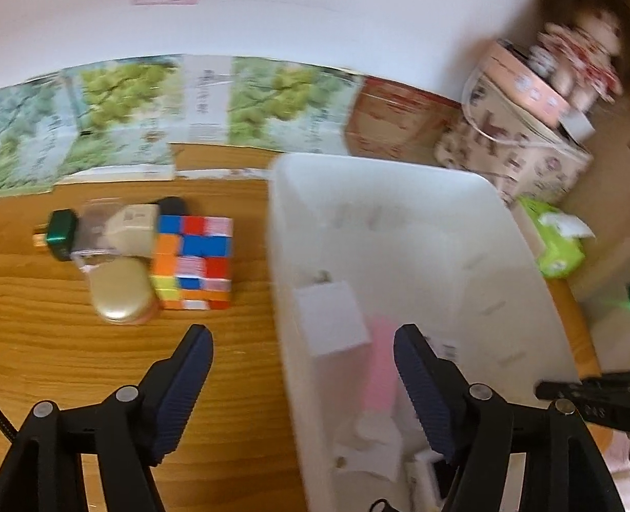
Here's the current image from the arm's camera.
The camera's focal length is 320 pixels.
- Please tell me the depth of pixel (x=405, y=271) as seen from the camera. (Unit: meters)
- 0.322 meters or so.
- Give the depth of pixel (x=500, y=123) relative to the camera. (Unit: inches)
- 12.5 inches from the camera.
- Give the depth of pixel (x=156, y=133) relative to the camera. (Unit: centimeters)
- 34.5 centimeters, roughly.
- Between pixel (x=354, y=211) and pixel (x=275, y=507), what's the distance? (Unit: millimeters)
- Straight line: 279 millimeters.
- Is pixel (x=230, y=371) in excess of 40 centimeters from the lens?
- No
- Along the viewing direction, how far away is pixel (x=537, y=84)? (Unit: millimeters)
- The camera is 261 millimeters from pixel (x=537, y=84).
